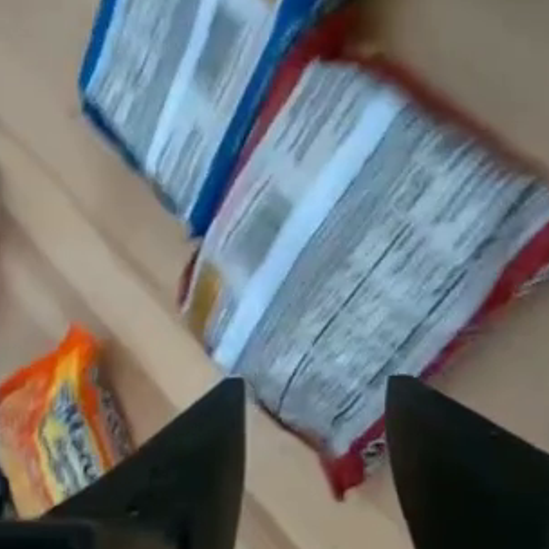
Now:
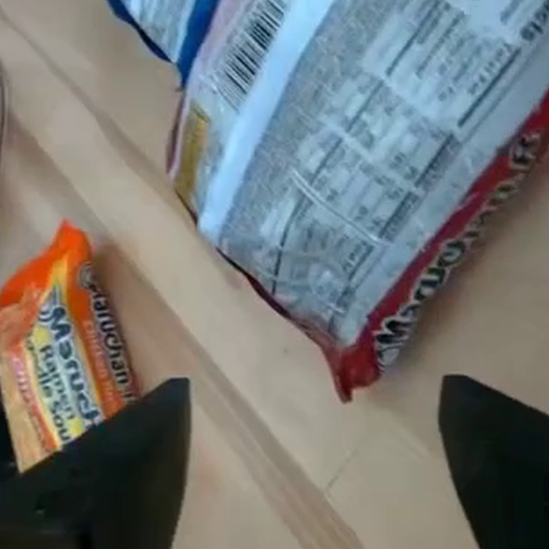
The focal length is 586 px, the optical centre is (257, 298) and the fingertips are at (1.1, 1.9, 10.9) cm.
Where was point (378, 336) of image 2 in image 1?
[365, 453]
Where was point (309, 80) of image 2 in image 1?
[311, 263]
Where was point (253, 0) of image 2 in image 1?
[261, 194]
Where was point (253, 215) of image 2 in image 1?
[264, 359]
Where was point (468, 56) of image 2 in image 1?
[431, 269]
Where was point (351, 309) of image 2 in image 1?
[341, 430]
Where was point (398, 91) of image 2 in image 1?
[380, 284]
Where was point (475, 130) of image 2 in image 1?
[437, 322]
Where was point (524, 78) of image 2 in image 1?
[470, 289]
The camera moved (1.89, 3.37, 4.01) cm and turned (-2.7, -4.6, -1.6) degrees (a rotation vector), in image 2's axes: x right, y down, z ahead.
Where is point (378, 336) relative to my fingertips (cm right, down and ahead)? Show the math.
Same point in image 1: (365, 453)
Lens distortion: small
With the camera's turn undone = (365, 453) rotated by (2.7, 4.6, 1.6) degrees = (409, 430)
Shift in y = 430 - 336 = 94 px
Pixels from centre = 430 - 298 = 132 px
Depth = (focal length * move down - pixels from centre * move ahead) / shift = (586 * 3.37 - 132 * 4.01) / 94 = (1974.82 - 529.32) / 94 = 1445.5 / 94 = 15.4 cm
Right of the camera = (x - centre x) * depth / focal length = (378 - 257) * 15.4 / 586 = 3.2 cm
Down from the camera = (y - centre y) * depth / focal length = (336 - 298) * 15.4 / 586 = 1.0 cm
From the fingertips = (right, down, depth) - fingertips = (3.2, 1.0, 15.4) - (1.1, 1.9, 10.9) = (2.1, -0.9, 4.5) cm
Between the fingers? no
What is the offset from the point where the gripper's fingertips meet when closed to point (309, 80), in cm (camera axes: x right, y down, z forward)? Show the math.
Same point in image 1: (311, 263)
Lens distortion: small
With the camera's turn undone = (311, 263) rotated by (2.7, 4.6, 1.6) degrees = (361, 237)
Shift in y = 237 - 80 = 157 px
Pixels from centre = 237 - 298 = -61 px
Depth = (focal length * move down - pixels from centre * move ahead) / shift = (586 * 3.37 - (-61) * 4.01) / 157 = (1974.82 - (-244.61)) / 157 = 2219.43 / 157 = 14.1 cm
Right of the camera = (x - centre x) * depth / focal length = (309 - 257) * 14.1 / 586 = 1.3 cm
Down from the camera = (y - centre y) * depth / focal length = (80 - 298) * 14.1 / 586 = -5.2 cm
From the fingertips = (right, down, depth) - fingertips = (1.3, -5.2, 14.1) - (1.1, 1.9, 10.9) = (0.2, -7.1, 3.2) cm
Between the fingers? no
